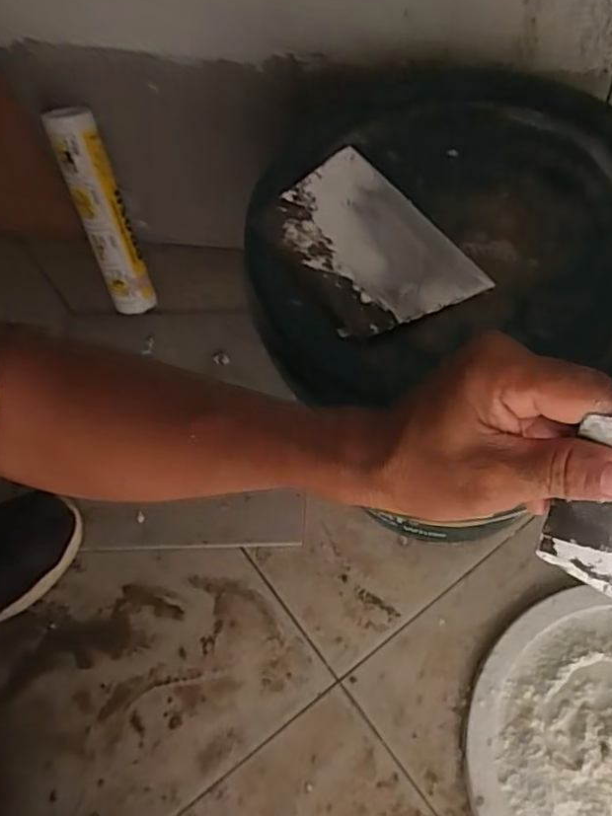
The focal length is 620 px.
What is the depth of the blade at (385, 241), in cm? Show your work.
Endpoints: (322, 162), (438, 313)
Physical size ≈ 12.4 cm
Apparent size = √((438 - 322)² + (313 - 162)²) = 190 px
Depth = focal length · physical size / apparent size = 620 · 12.4 / 190 = 40.5 cm
